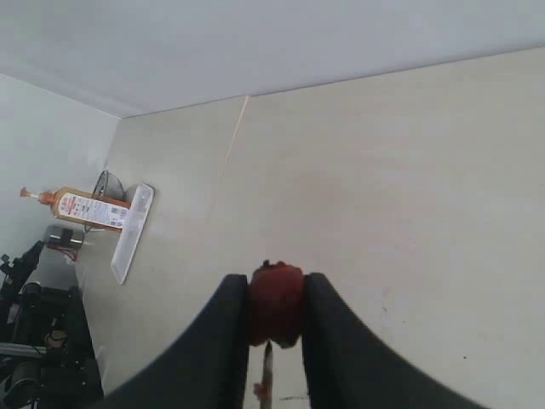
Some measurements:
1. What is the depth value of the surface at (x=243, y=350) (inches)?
4.0 inches.
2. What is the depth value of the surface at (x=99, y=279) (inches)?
50.8 inches.
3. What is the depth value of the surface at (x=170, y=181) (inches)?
40.9 inches.
